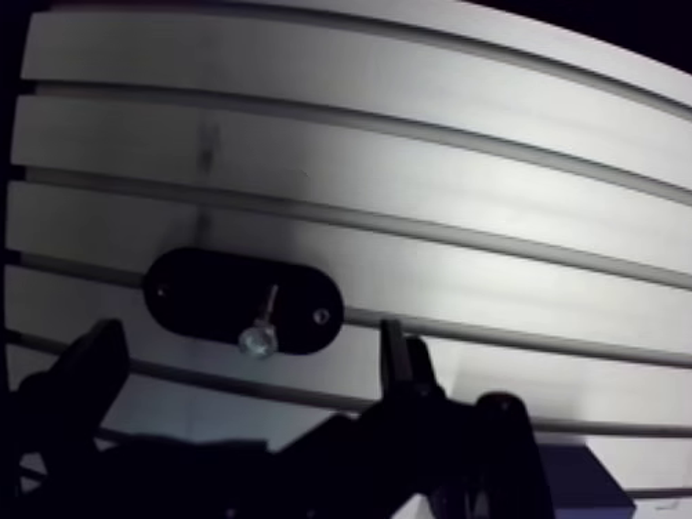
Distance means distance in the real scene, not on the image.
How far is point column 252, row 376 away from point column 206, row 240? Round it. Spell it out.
Eight centimetres

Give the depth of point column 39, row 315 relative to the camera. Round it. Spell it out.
Twenty-seven centimetres

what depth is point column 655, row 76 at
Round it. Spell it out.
Twenty-five centimetres

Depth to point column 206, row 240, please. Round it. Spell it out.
Twenty-seven centimetres

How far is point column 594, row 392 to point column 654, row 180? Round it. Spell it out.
Thirteen centimetres

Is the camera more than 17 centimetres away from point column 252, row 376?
Yes

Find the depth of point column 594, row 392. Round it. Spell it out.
Twenty-eight centimetres

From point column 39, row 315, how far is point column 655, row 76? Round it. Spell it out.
Thirty-eight centimetres

